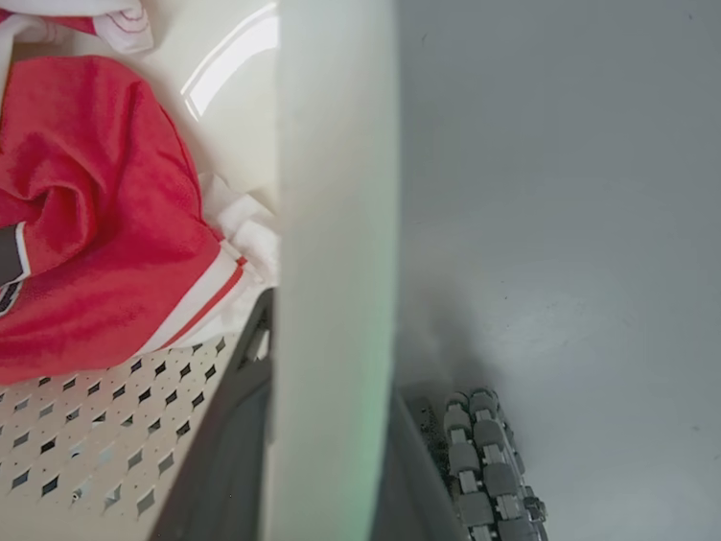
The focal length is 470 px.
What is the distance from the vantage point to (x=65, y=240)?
169mm

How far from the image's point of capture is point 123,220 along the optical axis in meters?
0.18

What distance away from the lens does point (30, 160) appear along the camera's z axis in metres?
0.17

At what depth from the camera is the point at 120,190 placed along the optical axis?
0.18 m

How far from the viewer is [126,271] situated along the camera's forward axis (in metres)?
0.18
